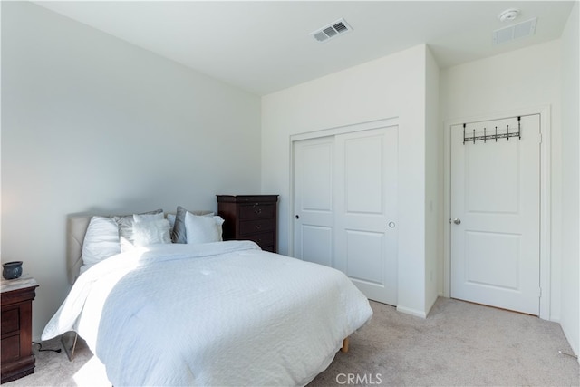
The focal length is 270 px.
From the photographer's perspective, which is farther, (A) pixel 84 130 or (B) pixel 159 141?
(B) pixel 159 141

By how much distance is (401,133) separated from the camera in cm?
279

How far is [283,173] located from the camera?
3.86m

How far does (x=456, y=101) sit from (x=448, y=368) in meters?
2.70

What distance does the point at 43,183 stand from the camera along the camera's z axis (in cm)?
216

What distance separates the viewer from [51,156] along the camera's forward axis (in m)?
2.20

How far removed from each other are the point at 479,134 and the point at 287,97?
2.38 metres

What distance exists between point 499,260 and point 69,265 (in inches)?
162

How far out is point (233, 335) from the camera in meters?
1.20

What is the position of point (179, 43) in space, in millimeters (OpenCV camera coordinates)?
(-1079, -1475, 2652)

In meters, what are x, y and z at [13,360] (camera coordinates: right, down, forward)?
(-1.77, 1.07, 1.73)

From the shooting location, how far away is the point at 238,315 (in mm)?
1279

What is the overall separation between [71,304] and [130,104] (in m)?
1.85

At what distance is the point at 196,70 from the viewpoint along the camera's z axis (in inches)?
127

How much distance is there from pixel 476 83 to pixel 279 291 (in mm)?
3106

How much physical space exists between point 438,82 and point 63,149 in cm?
381

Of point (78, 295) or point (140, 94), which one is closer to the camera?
point (78, 295)

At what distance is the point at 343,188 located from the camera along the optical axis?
3.29m

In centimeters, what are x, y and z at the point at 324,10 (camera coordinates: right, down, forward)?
(28, -147, 217)

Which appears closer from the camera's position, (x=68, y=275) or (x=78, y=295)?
(x=78, y=295)

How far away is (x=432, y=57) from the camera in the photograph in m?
2.87

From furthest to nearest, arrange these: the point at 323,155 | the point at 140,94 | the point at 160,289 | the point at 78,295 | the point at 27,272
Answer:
the point at 323,155, the point at 140,94, the point at 27,272, the point at 78,295, the point at 160,289

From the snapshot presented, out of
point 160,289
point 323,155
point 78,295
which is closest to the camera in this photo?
point 160,289
